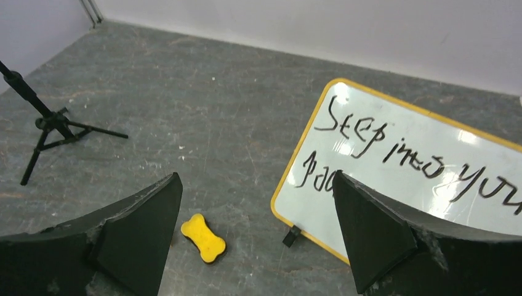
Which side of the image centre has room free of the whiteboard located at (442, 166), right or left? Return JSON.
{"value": "left"}
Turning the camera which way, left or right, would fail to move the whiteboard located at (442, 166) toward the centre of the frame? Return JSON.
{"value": "left"}
